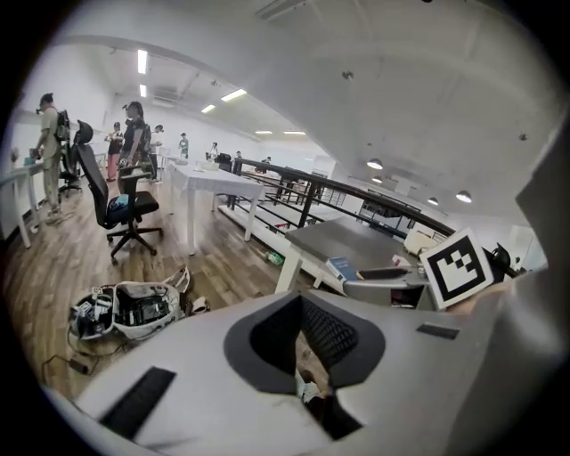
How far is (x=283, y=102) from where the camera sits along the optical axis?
72.71 inches

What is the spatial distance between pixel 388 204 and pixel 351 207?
6097 millimetres

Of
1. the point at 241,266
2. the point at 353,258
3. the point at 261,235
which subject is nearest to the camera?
the point at 353,258

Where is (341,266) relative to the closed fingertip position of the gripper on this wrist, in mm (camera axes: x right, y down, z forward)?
(76, 21, 120)

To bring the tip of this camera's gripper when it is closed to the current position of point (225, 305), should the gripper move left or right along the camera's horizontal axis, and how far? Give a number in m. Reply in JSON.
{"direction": "left", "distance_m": 0.476}

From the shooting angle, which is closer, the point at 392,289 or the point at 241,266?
the point at 392,289

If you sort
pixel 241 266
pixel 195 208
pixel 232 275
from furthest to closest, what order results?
pixel 195 208
pixel 241 266
pixel 232 275

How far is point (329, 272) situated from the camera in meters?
0.37

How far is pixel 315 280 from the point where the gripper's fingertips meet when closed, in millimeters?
1277

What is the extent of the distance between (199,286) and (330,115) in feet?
12.20

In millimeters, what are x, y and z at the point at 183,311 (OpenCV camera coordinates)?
(-649, 498, 571)

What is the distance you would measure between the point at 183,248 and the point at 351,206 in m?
6.86

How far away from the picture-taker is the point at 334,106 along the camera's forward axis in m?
2.28

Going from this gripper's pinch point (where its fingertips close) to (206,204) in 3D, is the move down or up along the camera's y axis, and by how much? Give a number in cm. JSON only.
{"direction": "up", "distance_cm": 44.4}

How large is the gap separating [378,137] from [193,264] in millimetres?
4868

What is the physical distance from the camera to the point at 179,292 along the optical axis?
62.1cm

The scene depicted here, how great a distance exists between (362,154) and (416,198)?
3.40 m

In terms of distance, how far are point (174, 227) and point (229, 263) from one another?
915 mm

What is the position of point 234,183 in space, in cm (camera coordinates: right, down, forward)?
(-53.4, -37.3, 111.3)

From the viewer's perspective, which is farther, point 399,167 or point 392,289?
point 399,167

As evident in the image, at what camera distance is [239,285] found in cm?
97.8

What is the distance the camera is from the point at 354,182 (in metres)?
6.39

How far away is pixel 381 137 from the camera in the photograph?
304.7cm

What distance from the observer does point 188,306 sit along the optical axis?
1.982ft

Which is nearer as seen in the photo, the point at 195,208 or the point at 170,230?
the point at 170,230

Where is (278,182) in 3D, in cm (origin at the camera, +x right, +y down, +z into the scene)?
(-37.0, -98.7, 294.6)

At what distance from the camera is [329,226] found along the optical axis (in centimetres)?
65.2
